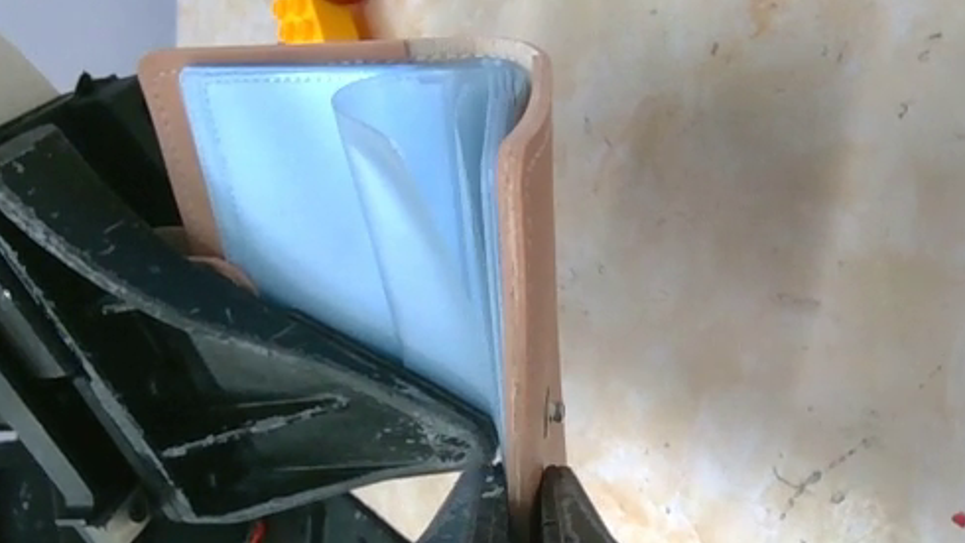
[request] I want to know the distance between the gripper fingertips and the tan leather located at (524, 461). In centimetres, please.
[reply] 1.6 centimetres.
